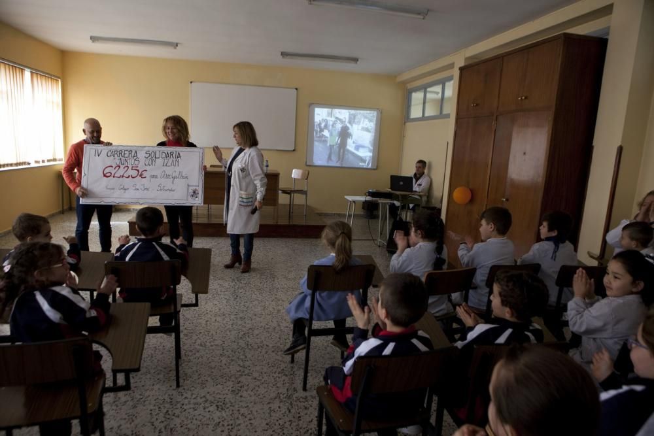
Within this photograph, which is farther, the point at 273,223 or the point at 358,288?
the point at 273,223

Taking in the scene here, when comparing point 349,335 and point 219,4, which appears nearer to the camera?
point 349,335

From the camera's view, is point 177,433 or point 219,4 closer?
point 177,433

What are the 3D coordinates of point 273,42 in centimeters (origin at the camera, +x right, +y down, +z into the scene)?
(-78, -256, 585)

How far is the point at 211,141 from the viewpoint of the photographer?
7.75 meters

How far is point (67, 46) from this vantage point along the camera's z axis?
672 centimetres

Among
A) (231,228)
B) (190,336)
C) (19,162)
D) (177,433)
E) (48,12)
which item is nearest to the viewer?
(177,433)

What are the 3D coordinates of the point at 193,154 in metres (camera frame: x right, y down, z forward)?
(-1.04, -0.49, 3.12)

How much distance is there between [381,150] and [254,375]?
21.9 ft

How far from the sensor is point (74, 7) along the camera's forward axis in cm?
460

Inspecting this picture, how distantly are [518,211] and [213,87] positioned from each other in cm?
600

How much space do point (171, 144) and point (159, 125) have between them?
4.64 metres

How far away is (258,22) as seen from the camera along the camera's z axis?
4.89 m

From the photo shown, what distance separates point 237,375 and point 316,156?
6.25m

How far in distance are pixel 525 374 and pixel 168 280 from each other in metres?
1.72

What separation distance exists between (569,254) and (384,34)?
3.80 meters

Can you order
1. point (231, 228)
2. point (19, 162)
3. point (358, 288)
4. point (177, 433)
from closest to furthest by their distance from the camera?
point (177, 433) < point (358, 288) < point (231, 228) < point (19, 162)

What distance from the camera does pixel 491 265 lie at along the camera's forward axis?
8.09ft

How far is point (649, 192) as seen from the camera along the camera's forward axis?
275 centimetres

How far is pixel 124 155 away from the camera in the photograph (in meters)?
3.00

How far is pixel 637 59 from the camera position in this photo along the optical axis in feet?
10.1

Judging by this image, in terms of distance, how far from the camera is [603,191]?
3.29m

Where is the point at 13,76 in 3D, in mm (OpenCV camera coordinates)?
(-4300, -1937, 5520)
